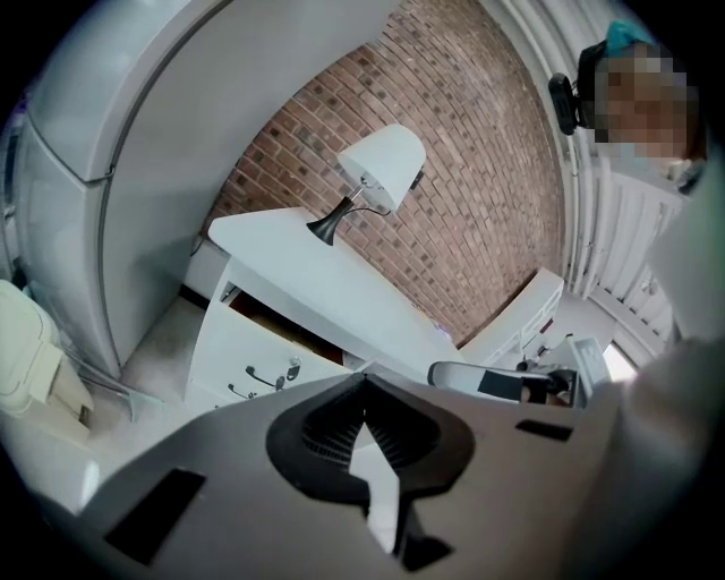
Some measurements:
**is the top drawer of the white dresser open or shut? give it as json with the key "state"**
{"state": "open"}

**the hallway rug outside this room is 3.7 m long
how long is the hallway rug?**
the hallway rug is 3.7 m long.

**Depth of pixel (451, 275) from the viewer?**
~109.5 cm

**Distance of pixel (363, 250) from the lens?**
~85.6 cm

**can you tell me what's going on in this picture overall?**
it's a tilted fisheye view of a room with a patterned brick wall and pale furniture. a gripper fills the bottom of the view, and someone with a blurred-out face is at the upper right.

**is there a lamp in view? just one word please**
yes

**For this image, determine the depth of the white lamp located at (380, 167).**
~33.8 cm

